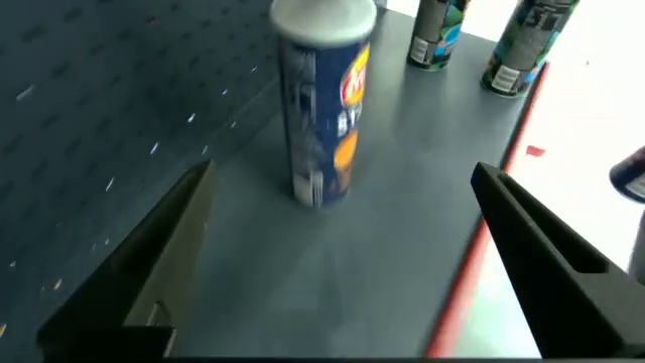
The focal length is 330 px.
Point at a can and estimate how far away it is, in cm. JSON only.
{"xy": [430, 40], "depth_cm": 47.5}
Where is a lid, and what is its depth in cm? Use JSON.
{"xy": [333, 23], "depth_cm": 20.6}
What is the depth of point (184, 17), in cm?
28.6
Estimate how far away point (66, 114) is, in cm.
23.8
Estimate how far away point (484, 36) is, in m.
0.585
